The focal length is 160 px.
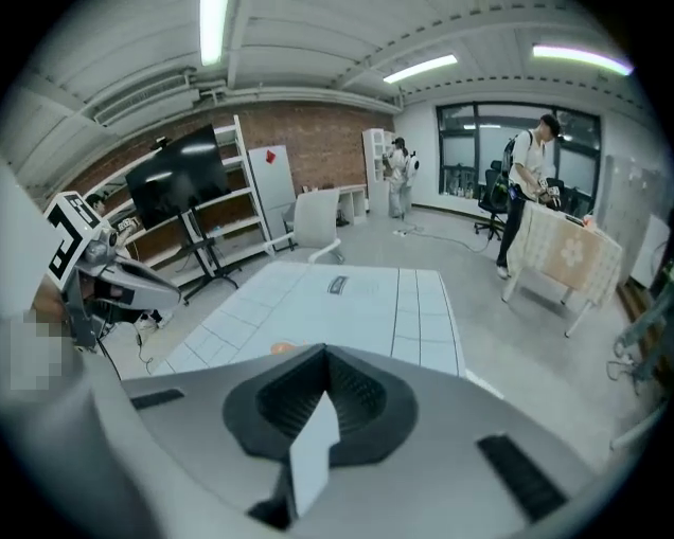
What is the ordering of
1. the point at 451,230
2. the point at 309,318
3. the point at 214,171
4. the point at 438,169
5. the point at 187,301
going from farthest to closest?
the point at 438,169 > the point at 451,230 > the point at 187,301 > the point at 214,171 > the point at 309,318

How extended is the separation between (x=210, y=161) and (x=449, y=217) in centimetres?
412.9

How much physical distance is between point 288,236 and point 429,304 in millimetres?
1225

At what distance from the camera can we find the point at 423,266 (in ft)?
5.43

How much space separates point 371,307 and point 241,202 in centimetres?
275.9

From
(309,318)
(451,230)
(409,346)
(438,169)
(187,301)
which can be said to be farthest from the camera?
(438,169)

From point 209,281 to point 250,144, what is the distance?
223.3 centimetres

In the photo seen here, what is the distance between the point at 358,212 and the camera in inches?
127.74

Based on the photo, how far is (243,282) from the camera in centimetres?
180.2

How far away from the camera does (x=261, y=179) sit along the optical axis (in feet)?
6.15

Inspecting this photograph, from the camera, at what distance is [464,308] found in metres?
1.08

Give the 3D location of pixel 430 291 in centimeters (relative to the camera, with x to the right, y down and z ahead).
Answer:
(24.0, 5.7, 37.5)

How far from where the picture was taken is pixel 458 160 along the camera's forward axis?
8.915ft

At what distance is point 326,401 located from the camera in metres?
0.21

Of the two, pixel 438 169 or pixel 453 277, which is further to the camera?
pixel 438 169

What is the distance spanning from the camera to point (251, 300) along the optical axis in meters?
0.43

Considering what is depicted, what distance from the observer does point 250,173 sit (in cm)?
175.5

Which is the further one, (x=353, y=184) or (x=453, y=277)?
(x=353, y=184)

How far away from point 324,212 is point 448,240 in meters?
2.03

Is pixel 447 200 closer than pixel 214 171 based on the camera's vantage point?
No

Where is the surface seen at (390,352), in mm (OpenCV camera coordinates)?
(98, 150, 265)

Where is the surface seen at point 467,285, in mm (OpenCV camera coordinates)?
(1248, 152, 1286)

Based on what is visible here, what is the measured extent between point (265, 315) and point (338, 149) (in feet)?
11.75
